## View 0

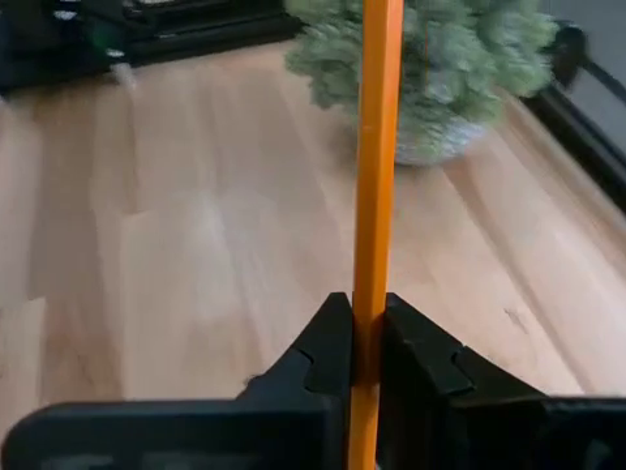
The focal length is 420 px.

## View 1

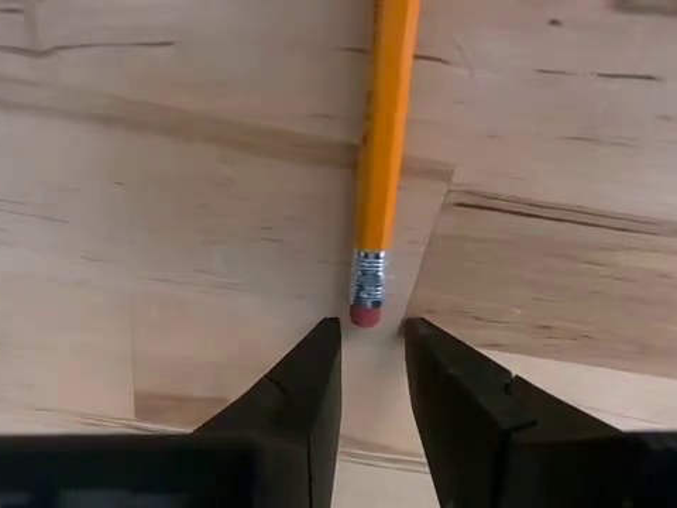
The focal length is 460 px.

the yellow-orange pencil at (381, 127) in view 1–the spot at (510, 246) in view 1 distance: 0.039 metres
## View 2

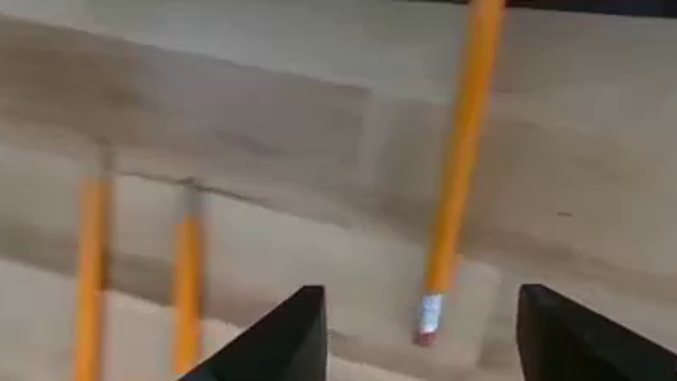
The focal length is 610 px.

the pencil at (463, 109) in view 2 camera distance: 0.175 metres
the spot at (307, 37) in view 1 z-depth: 0.078 metres
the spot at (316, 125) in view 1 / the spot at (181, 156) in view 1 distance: 0.027 metres
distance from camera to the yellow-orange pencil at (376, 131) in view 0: 0.084 metres
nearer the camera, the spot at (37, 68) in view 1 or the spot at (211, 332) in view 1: the spot at (37, 68) in view 1
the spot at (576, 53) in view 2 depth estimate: 0.164 metres
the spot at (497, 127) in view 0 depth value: 0.323 metres
